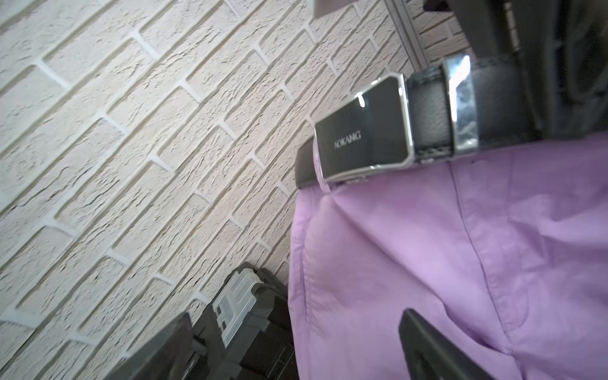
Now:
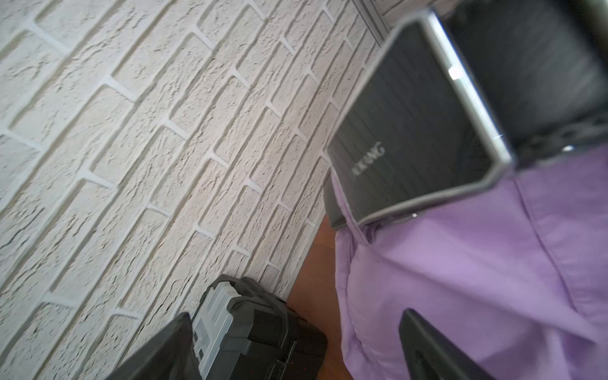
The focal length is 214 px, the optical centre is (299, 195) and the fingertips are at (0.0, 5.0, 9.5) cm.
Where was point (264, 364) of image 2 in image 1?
[277, 344]
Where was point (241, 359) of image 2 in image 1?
[259, 335]
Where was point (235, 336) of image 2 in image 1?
[257, 314]
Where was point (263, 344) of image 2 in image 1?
[279, 326]
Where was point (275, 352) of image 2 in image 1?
[286, 336]
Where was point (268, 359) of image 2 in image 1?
[280, 341]
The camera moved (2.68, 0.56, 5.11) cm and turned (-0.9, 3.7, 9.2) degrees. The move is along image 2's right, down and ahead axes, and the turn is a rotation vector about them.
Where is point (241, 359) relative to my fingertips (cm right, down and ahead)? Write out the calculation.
Match in image 1: (259, 335)
Lens distortion: small
Without the rotation = (259, 335) rotated by (0.9, -3.7, -9.2) degrees = (268, 337)
Parallax in x = 268 − 241 = 27 px
Pixels from centre = 268 − 299 = -31 px
Depth = (focal length × move right − pixels from centre × move ahead) ÷ parallax = (214 × 2.68 − (-31) × 5.11) ÷ 27 = (573.52 − (-158.41)) ÷ 27 = 731.93 ÷ 27 = 27.1 cm
Right of the camera ≈ -7.4 cm
Down from the camera ≈ 19.4 cm
From the fingertips = (right, down, depth) − fingertips = (-7.4, 19.4, 27.1) − (0.0, 5.0, 9.5) = (-7.4, 14.4, 17.6) cm
If I closed now, would that point be between the fingertips? no
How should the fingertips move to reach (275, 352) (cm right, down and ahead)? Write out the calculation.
Match in image 1: (286, 336)
Lens distortion: small
Without the rotation = (286, 336) rotated by (0.9, -3.7, -9.2) degrees = (295, 333)
Parallax in x = 295 − 275 = 20 px
Pixels from centre = 295 − 299 = -4 px
Depth = (focal length × move right − pixels from centre × move ahead) ÷ parallax = (214 × 2.68 − (-4) × 5.11) ÷ 20 = (573.52 − (-20.44)) ÷ 20 = 593.96 ÷ 20 = 29.7 cm
Right of the camera ≈ -3.3 cm
Down from the camera ≈ 20.4 cm
From the fingertips = (right, down, depth) − fingertips = (-3.3, 20.4, 29.7) − (0.0, 5.0, 9.5) = (-3.3, 15.4, 20.2) cm
If I closed now, would that point be between the fingertips? no
